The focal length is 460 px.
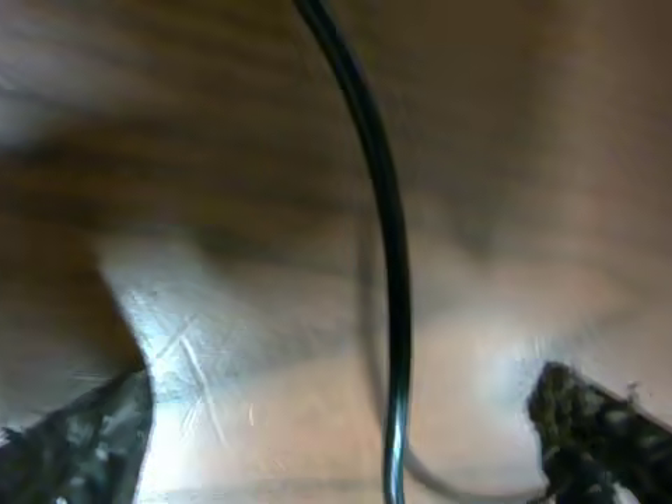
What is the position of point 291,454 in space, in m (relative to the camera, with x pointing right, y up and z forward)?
(-0.012, -0.053, 0.119)

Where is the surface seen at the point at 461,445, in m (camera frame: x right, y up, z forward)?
(0.040, -0.062, 0.145)

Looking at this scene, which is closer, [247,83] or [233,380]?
[247,83]

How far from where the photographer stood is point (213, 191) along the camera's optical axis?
0.088 meters

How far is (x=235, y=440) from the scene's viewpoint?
0.110 m

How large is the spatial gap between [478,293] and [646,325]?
0.273ft

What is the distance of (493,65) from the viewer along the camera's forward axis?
103 millimetres

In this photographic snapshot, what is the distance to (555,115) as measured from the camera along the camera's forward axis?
11.4 centimetres

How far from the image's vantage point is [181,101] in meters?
0.080

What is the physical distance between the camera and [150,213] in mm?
85

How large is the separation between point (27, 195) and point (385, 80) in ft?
0.230

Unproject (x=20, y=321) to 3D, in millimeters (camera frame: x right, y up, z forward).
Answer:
(-58, -13, 82)

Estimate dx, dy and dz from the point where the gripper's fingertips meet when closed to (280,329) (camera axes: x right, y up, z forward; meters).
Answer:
(-0.012, 0.017, 0.010)

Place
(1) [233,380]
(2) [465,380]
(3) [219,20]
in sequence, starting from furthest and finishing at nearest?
(2) [465,380] → (1) [233,380] → (3) [219,20]

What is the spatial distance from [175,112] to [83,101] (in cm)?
1.5

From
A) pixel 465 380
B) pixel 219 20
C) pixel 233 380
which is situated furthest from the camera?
pixel 465 380

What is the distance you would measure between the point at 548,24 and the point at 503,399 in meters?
0.108

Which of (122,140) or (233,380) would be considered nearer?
(122,140)

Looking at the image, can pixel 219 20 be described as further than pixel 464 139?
No

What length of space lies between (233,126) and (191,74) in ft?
0.037

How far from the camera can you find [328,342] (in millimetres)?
111

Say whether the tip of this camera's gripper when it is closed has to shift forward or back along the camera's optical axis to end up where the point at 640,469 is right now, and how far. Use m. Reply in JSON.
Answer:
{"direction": "back", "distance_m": 0.029}

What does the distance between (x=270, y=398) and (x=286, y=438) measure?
1.4cm

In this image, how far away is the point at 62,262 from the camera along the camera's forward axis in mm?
82

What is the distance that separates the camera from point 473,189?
0.112 metres

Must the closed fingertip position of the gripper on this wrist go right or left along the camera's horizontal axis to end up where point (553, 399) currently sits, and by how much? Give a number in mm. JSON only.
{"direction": "right", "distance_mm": 45}

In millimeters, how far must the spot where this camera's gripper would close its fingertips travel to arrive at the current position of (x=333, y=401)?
23
